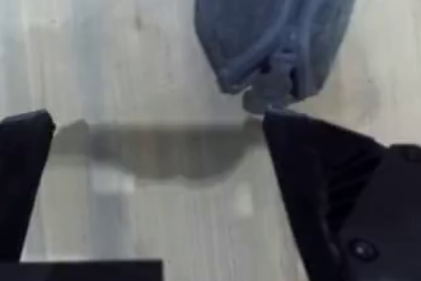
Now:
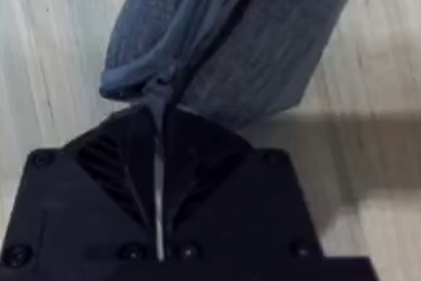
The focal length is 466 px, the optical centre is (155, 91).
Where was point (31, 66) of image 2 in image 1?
[33, 68]
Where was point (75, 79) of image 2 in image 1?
[74, 85]
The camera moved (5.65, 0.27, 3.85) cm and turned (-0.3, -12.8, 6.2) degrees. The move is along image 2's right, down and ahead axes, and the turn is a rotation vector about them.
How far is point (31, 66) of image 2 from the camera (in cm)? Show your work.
Same point in image 1: (33, 68)
Lens distortion: small
Without the rotation = (33, 68) rotated by (0.3, 12.8, -6.2) degrees = (138, 74)
Shift in x = 138 - 31 = 107 px
Pixels from centre = 138 - 155 = -17 px
Depth = (focal length · move right - pixels from centre · move ahead) / shift = (466 · 5.65 - (-17) · 3.85) / 107 = (2632.9 - (-65.45)) / 107 = 2698.35 / 107 = 25.2 cm
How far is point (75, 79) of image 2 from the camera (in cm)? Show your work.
Same point in image 1: (74, 85)
Lens distortion: small
Without the rotation = (74, 85) rotated by (0.3, 12.8, -6.2) degrees = (178, 86)
Shift in x = 178 - 75 = 103 px
Pixels from centre = 178 - 155 = 23 px
Depth = (focal length · move right - pixels from centre · move ahead) / shift = (466 · 5.65 - 23 · 3.85) / 103 = (2632.9 - 88.55) / 103 = 2544.35 / 103 = 24.7 cm
